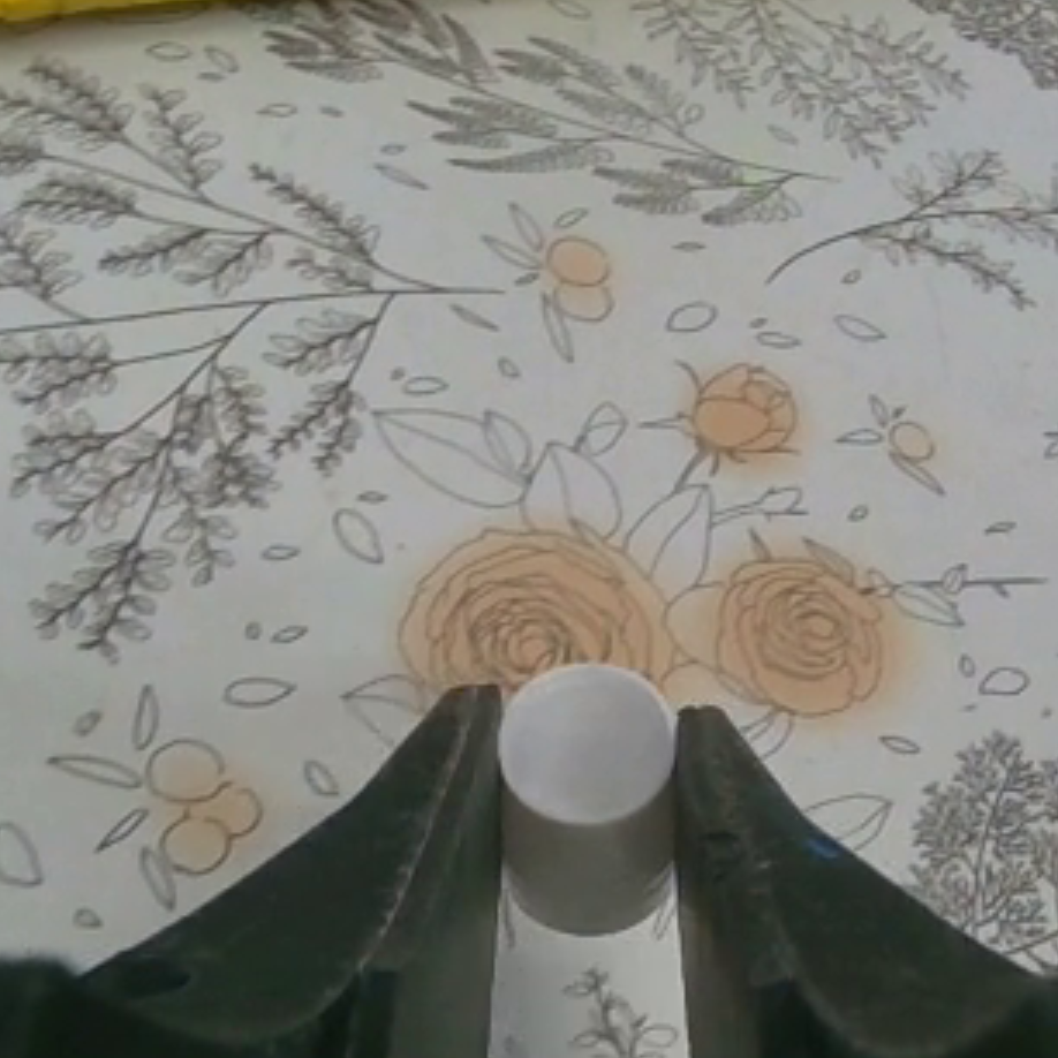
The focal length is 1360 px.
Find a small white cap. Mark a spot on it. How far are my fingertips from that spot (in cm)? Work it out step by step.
Where the fingertips would meet: pixel (589, 733), depth ≈ 14.9 cm
Small white cap: pixel (586, 738), depth ≈ 14.1 cm
Ahead = object depth - fingertip depth = 14.1 - 14.9 = -0.8 cm
Right of the fingertips ≈ 0.0 cm
Down from the fingertips ≈ -0.1 cm
Total distance = √(ahead² + right² + down²) = √((-0.8)² + 0.0² + (-0.1)²) = 0.8 cm
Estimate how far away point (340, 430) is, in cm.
20.5
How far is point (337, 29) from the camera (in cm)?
24.2
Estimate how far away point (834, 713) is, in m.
0.202
